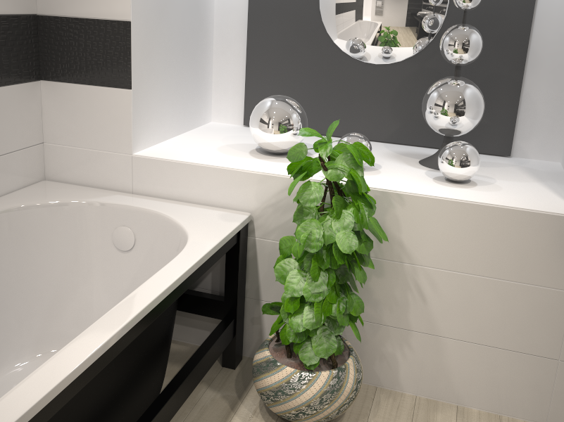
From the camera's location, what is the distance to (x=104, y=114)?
2.64 meters

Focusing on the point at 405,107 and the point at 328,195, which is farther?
the point at 405,107

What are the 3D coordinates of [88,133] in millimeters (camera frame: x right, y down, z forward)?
(-843, -338, 2687)

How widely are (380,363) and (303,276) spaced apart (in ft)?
2.11

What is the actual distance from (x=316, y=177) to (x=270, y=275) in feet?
1.54

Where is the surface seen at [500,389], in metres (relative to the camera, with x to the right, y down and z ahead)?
(0.84, 0.69, 2.47)

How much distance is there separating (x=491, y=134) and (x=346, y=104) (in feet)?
2.33

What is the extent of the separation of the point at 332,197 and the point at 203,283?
81cm

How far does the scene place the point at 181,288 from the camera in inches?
79.7

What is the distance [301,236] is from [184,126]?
1.26 m

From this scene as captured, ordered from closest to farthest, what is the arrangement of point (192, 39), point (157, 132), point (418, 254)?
point (418, 254)
point (157, 132)
point (192, 39)

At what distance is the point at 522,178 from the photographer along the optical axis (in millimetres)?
2636

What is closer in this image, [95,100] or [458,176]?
[458,176]

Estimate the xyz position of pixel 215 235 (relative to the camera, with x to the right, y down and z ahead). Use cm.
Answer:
(-24, 9, 228)

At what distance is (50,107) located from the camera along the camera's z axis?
8.88 feet

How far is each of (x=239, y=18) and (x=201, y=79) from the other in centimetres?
38

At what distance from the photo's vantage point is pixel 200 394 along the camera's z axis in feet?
8.24

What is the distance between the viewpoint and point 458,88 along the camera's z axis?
258 centimetres

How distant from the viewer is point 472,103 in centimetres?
258

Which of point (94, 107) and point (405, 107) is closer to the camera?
point (94, 107)

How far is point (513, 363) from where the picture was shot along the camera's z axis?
242 centimetres

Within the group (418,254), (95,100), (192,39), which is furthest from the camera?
(192,39)

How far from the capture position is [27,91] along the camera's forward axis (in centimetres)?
261
